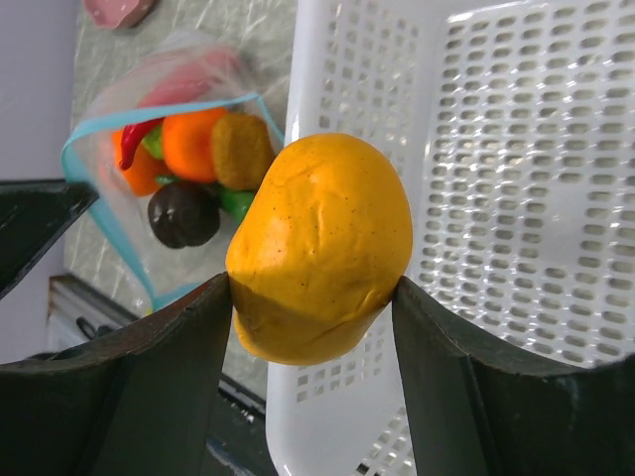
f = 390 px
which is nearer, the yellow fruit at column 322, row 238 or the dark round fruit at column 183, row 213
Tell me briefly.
I'd say the yellow fruit.
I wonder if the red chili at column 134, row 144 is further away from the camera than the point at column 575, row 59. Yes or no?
yes
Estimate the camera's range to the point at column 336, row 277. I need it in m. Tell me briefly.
0.123 metres, roughly.
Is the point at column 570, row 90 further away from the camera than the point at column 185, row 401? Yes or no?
yes
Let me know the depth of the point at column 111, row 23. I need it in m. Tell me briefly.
Estimated at 0.513 metres.
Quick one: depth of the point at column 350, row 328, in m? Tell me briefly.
It's about 0.134 metres away.
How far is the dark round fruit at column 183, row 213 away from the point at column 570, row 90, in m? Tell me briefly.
About 0.305 metres.
